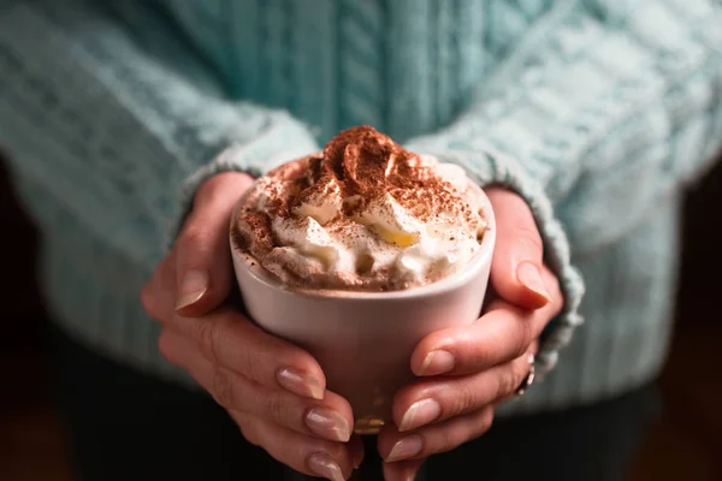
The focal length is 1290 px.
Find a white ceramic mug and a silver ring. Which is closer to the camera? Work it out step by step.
White ceramic mug: pixel (366, 324), depth ≈ 48.4 cm
Silver ring: pixel (527, 378), depth ≈ 56.6 cm
Depths: 48.4 < 56.6
Closer to the camera: white ceramic mug
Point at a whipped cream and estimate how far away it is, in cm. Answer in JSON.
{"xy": [361, 218], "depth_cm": 50.6}
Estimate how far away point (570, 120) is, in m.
0.66
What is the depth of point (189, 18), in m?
0.70
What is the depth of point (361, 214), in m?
0.51
